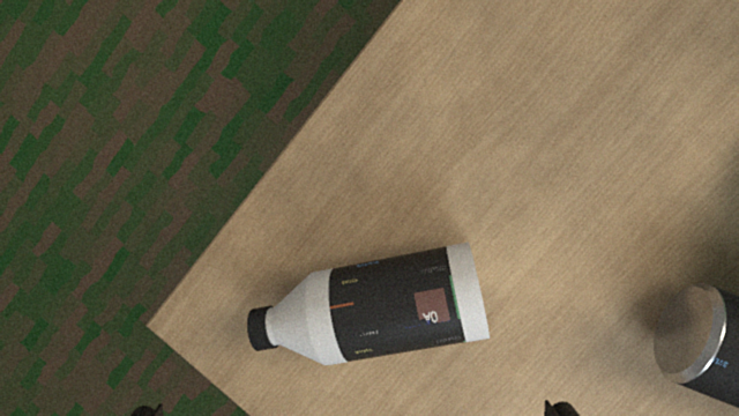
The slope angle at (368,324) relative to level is 1 degree.
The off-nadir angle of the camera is 10 degrees.
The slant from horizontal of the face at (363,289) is 40 degrees.
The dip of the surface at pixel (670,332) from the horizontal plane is 90 degrees.
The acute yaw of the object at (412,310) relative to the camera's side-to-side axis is 13 degrees.
